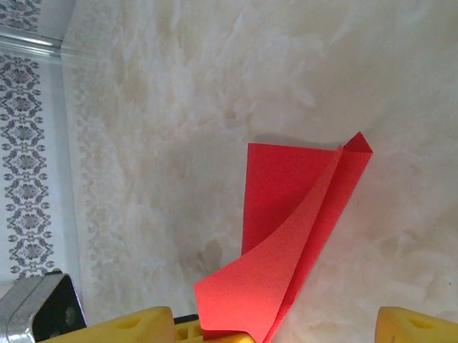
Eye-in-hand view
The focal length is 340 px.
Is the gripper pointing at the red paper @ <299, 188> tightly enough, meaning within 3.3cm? yes
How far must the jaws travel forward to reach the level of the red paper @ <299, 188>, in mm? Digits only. 93
